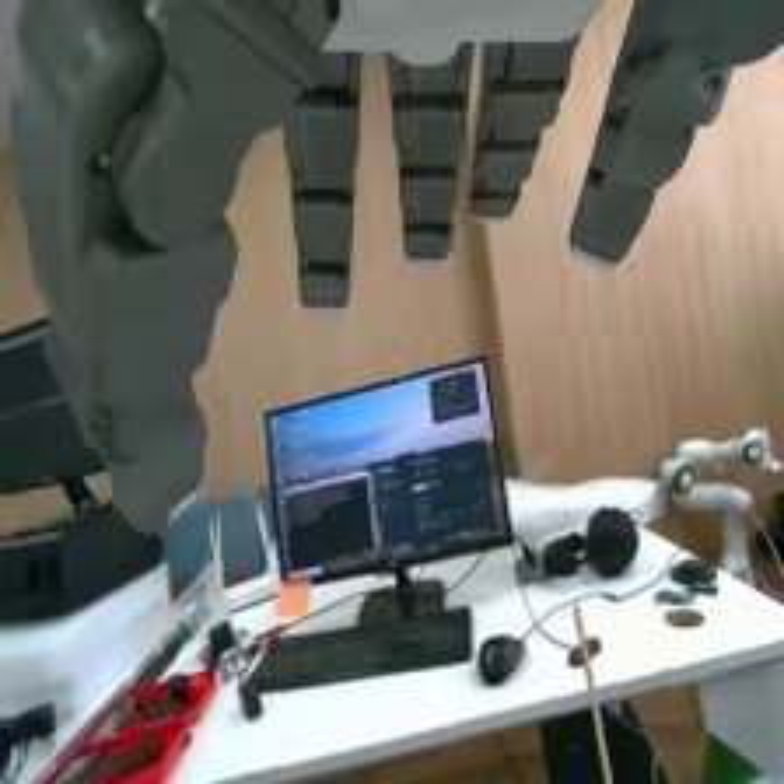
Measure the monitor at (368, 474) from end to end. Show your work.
Real size ≈ 51.4 cm
Endpoints: (272, 488), (494, 457)
Apparent size = sqrt((494 - 272)^2 + (488 - 457)^2) = 224 px
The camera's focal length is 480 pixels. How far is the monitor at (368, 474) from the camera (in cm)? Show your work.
Distance from the camera = focal length * real size / apparent size = 480 * 51.4 / 224 = 110.1 cm
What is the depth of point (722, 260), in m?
2.615
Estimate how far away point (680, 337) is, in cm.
259.3
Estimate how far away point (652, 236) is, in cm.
258.7
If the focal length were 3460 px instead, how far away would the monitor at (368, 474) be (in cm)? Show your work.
Distance from the camera = focal length * real size / apparent size = 3460 * 51.4 / 224 = 793.9 cm
